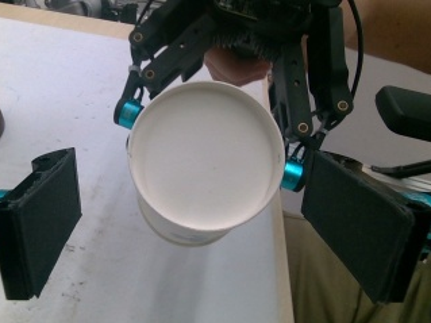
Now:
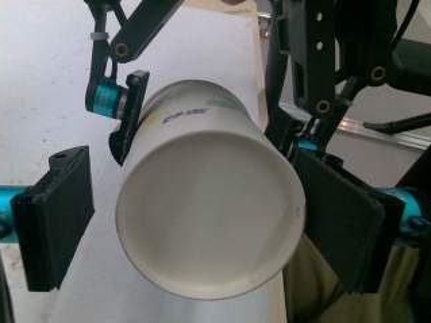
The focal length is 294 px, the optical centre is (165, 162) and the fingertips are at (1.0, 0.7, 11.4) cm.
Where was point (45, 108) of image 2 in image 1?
[69, 141]
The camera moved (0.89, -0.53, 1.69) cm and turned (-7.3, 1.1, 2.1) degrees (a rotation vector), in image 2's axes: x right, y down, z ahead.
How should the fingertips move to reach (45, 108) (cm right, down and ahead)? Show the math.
Same point in image 1: (69, 141)
Lens distortion: small
With the camera's turn undone = (69, 141) rotated by (7.3, -1.1, -2.1) degrees = (60, 106)
Shift in x = 60 - 45 = 15 px
Pixels from centre = 60 - 165 = -105 px
Depth = (focal length * move right - pixels from centre * move ahead) / shift = (294 * 0.89 - (-105) * 1.69) / 15 = (261.66 - (-177.45)) / 15 = 439.11 / 15 = 29.3 cm
Right of the camera = (x - centre x) * depth / focal length = (45 - 165) * 29.3 / 294 = -12.0 cm
Down from the camera = (y - centre y) * depth / focal length = (108 - 162) * 29.3 / 294 = -5.4 cm
Offset = (right, down, depth) - fingertips = (-12.0, -5.4, 29.3) - (1.0, 0.7, 11.4) = (-13.0, -6.1, 17.9) cm
Between the fingers? no
